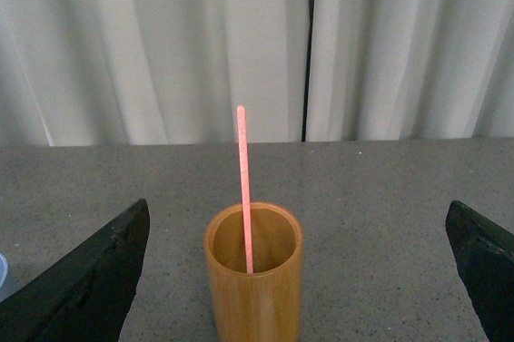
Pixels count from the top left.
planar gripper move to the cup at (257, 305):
Left by 1.1 cm, down by 18.1 cm.
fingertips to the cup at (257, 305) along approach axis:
9.2 cm.
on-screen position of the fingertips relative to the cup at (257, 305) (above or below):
Above.
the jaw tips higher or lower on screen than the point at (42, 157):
Lower.
